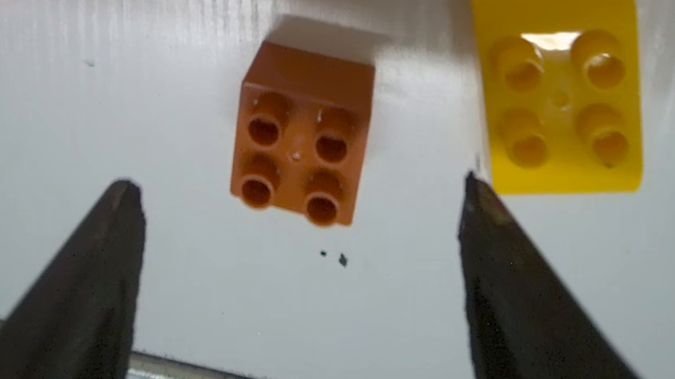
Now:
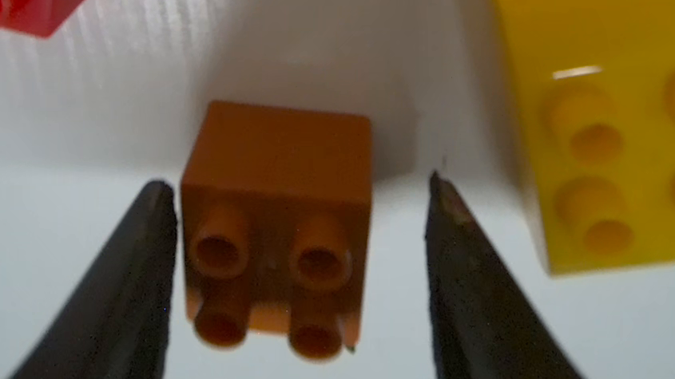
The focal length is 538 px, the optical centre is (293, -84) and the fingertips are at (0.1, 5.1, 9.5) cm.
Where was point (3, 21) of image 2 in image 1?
out of view
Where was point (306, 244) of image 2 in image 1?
[323, 133]
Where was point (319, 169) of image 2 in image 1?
[337, 88]
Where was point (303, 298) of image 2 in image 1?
[316, 174]
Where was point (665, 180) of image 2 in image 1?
[571, 116]
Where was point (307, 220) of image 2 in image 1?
[325, 116]
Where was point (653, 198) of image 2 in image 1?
[563, 128]
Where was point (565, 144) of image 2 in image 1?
[503, 78]
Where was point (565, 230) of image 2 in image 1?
[501, 144]
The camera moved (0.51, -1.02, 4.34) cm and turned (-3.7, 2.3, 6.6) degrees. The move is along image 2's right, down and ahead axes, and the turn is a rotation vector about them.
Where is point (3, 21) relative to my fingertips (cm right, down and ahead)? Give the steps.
Same point in image 1: out of view, so can't triangulate
Estimated depth ≈ 7.8 cm
Right of the camera = (x − centre x) × depth / focal length = (3 − 293) × 7.8 / 538 = -4.2 cm
Down from the camera = (y − centre y) × depth / focal length = (21 − (-84)) × 7.8 / 538 = 1.5 cm
Offset = (right, down, depth) − fingertips = (-4.2, 1.5, 7.8) − (0.1, 5.1, 9.5) = (-4.3, -3.6, -1.7) cm
Would closing now pinch that exact spot? no
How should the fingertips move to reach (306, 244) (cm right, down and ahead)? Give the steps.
Same point in image 1: (323, 133)
Lens distortion: small
Without the rotation = (323, 133) rotated by (3.7, -2.3, -6.6) degrees = (323, 90)
Shift in y = 90 − 244 = -154 px
Pixels from centre = 90 − (-84) = 174 px
Depth = (focal length × move down − pixels from centre × move ahead) / shift = (538 × (-1.02) − 174 × 4.34) / (-154) = (-548.76 − 755.16) / (-154) = -1303.92 / (-154) = 8.5 cm
Right of the camera ≈ 0.2 cm
Down from the camera ≈ 4.8 cm
Offset = (right, down, depth) − fingertips = (0.2, 4.8, 8.5) − (0.1, 5.1, 9.5) = (0.1, -0.3, -1.0) cm
Would closing now pinch that exact spot? yes
